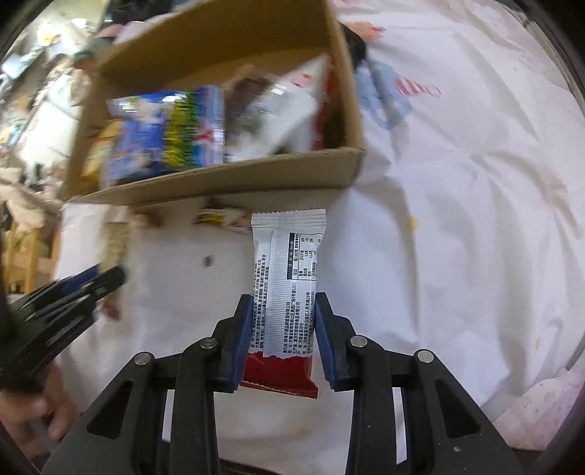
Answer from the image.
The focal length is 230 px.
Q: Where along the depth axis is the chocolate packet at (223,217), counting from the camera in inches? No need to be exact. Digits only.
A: 7
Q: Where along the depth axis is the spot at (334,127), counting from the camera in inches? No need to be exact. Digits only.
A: 6
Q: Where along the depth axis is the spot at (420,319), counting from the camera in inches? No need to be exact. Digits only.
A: 5
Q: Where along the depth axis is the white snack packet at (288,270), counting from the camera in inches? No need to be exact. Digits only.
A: 5
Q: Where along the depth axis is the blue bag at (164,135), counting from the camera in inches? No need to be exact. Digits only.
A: 6
